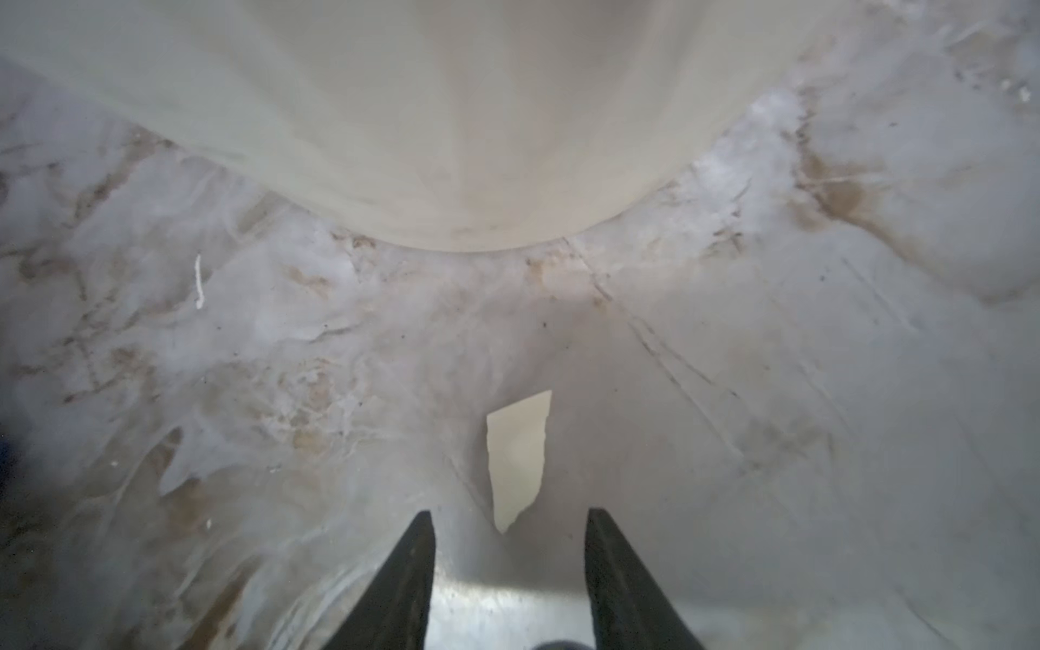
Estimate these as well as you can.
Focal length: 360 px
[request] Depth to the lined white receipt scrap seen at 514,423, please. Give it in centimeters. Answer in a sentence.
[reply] The distance from the camera to the lined white receipt scrap seen at 514,423 is 11.6cm.
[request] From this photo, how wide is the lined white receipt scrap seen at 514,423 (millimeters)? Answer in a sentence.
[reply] Measured across, the lined white receipt scrap seen at 514,423 comes to 17mm.
